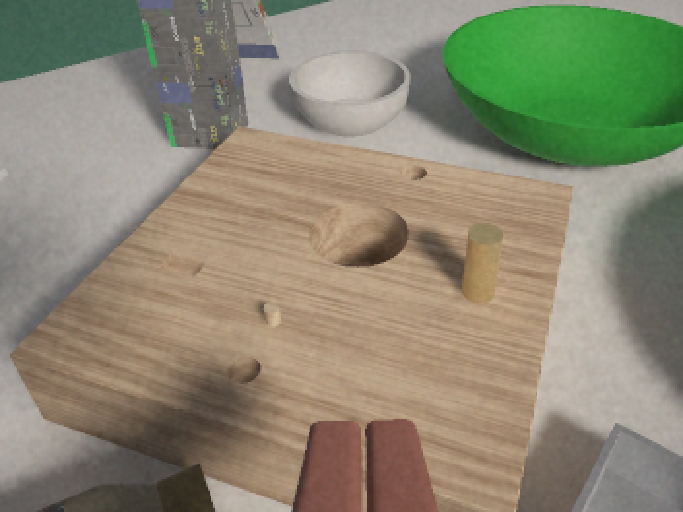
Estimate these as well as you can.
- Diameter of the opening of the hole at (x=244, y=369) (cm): 1.1
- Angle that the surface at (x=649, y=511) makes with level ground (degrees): 0
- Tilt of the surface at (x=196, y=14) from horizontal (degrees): 90
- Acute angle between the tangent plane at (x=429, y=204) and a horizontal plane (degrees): 0
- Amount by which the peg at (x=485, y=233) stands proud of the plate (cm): 2.9
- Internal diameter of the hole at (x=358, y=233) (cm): 4.2
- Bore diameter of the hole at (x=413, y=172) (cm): 1.3
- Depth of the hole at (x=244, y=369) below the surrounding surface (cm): 0.6
